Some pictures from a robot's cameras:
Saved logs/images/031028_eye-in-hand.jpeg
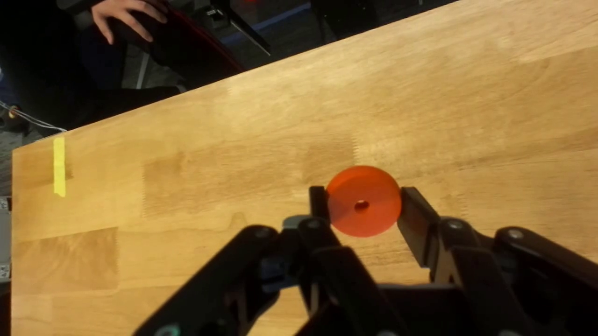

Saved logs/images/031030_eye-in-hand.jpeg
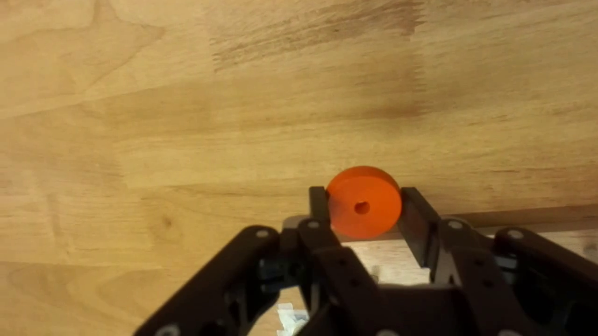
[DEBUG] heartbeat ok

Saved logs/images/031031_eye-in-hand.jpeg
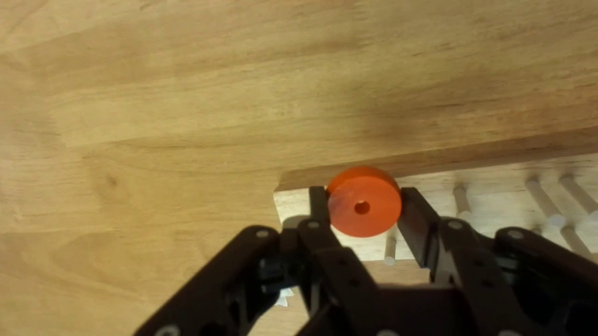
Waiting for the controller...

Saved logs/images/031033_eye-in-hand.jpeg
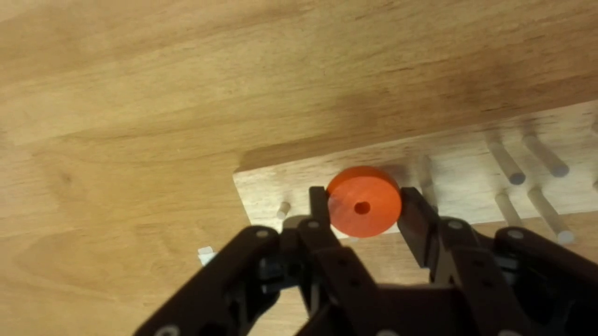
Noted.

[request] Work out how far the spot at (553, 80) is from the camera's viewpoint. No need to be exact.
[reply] 0.16 metres
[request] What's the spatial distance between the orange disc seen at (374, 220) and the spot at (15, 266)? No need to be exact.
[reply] 0.36 metres
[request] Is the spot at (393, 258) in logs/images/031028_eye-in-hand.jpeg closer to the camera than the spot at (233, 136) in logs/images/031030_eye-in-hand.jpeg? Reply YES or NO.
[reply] NO
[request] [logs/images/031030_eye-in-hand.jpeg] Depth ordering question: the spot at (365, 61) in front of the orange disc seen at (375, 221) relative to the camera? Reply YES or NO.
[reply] NO
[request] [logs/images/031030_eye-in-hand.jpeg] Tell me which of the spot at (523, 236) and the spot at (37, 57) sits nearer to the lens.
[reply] the spot at (523, 236)
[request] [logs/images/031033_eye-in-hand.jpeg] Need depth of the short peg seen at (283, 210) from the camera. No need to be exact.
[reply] 0.20 metres
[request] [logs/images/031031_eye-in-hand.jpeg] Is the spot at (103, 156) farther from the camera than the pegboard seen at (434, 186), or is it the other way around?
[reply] the spot at (103, 156)
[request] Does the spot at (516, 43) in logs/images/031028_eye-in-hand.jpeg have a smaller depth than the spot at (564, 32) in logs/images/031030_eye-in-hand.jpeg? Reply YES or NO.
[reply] NO
